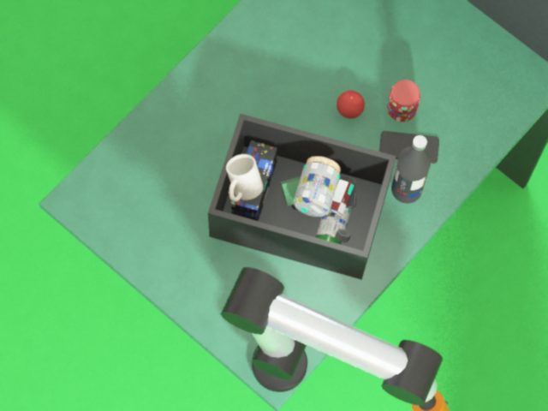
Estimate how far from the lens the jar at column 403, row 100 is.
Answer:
About 3.77 m
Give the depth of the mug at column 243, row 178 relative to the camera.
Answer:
About 3.59 m
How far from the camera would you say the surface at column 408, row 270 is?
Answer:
About 4.52 m
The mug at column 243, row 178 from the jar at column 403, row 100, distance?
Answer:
About 0.46 m
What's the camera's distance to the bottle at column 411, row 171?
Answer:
About 3.60 m
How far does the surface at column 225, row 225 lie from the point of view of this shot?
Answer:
About 3.63 m
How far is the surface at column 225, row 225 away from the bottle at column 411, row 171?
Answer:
About 0.45 m
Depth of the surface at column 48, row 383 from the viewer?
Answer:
About 4.38 m
